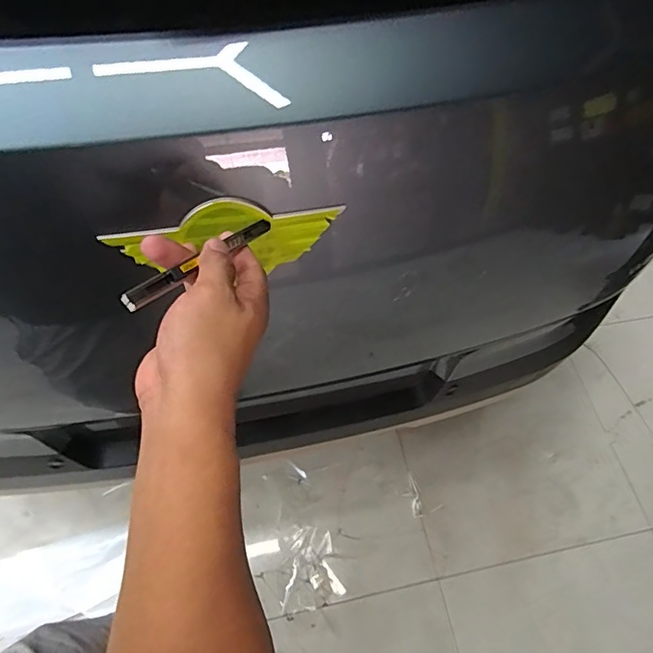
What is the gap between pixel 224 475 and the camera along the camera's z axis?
0.263 metres

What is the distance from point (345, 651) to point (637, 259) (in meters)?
0.990

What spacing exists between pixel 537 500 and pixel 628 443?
13.04 inches

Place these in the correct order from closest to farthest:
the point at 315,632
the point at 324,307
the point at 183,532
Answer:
the point at 183,532, the point at 324,307, the point at 315,632

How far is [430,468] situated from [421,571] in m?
0.244

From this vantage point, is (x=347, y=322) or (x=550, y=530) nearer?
(x=347, y=322)

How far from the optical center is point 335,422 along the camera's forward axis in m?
0.804

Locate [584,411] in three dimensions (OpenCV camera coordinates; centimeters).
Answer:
(72.5, 23.9, 136.3)

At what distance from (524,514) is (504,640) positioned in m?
0.286

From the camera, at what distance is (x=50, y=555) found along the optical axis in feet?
3.771

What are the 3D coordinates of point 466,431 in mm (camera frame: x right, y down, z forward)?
(375, 281, 1297)

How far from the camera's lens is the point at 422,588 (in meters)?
1.150

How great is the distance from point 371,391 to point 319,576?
603 millimetres

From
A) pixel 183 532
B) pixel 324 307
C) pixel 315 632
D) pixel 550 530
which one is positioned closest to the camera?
pixel 183 532

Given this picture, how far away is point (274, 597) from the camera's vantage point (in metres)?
1.108

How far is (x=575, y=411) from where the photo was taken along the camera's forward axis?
1.357 metres

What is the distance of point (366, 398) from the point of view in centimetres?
79.6

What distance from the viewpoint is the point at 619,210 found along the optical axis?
2.363 feet

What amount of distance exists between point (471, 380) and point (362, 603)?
2.150 ft

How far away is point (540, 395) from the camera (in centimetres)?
134.0

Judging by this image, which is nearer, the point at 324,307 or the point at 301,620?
the point at 324,307

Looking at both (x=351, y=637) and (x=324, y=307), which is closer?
(x=324, y=307)

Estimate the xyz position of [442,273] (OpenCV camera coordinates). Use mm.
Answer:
(181, -83, 756)
